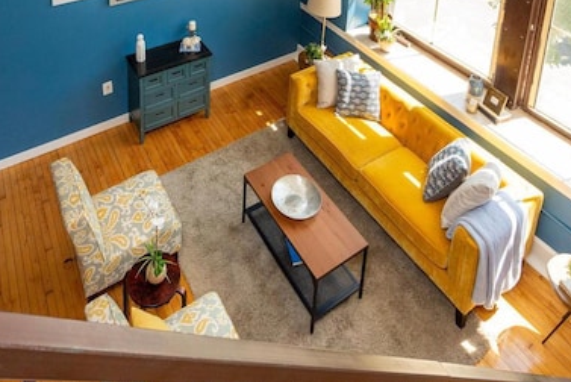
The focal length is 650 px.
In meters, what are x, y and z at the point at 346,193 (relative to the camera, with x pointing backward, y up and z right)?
(-5.91, -0.02, 0.55)

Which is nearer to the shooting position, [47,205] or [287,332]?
[287,332]

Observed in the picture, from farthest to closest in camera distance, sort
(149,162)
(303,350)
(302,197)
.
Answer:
1. (149,162)
2. (302,197)
3. (303,350)

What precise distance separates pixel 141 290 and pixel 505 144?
9.90 ft

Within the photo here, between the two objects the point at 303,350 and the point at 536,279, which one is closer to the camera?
the point at 303,350

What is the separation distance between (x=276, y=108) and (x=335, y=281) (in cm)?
258

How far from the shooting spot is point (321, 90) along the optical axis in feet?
19.6

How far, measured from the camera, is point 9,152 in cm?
587

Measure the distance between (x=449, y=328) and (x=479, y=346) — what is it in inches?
9.4

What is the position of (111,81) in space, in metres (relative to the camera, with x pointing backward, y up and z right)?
(-6.20, 1.06, -1.68)

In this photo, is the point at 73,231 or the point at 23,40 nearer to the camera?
the point at 73,231

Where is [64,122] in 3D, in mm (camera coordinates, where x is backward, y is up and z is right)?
(-6100, 653, -2092)

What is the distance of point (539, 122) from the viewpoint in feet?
17.6

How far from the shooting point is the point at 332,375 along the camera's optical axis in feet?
3.39

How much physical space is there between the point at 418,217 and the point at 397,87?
66.3 inches

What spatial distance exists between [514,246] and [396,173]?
1150 mm

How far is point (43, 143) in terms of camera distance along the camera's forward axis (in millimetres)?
6058

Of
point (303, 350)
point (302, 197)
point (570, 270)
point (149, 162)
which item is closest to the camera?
point (303, 350)

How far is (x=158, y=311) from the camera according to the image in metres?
4.75

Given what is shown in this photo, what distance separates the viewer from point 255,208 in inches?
215

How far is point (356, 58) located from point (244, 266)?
234 cm

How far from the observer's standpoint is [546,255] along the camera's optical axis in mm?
5116

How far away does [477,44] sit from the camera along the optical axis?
231 inches
